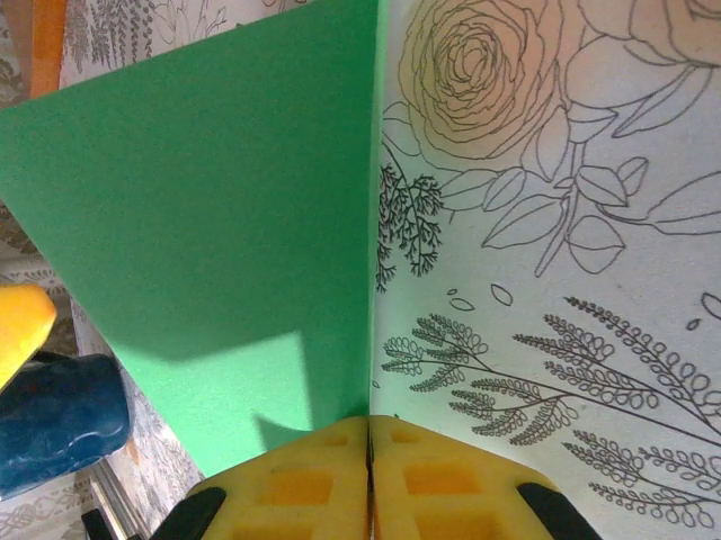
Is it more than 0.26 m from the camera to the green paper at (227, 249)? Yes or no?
No
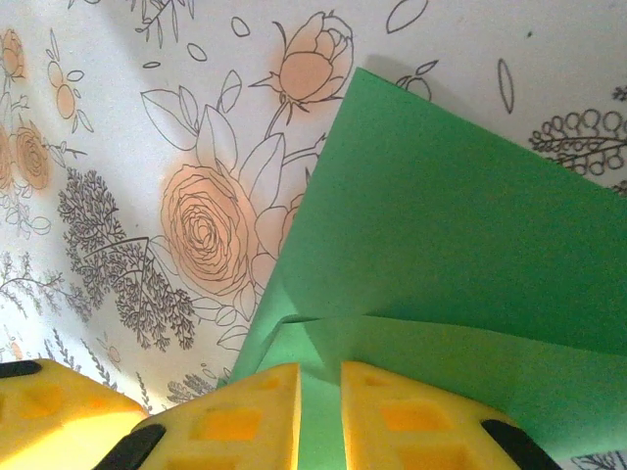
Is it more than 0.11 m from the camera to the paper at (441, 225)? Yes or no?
No
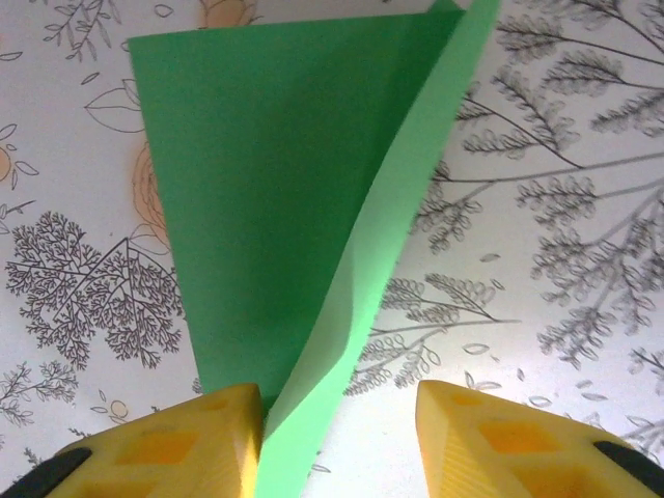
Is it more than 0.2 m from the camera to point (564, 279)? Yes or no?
No
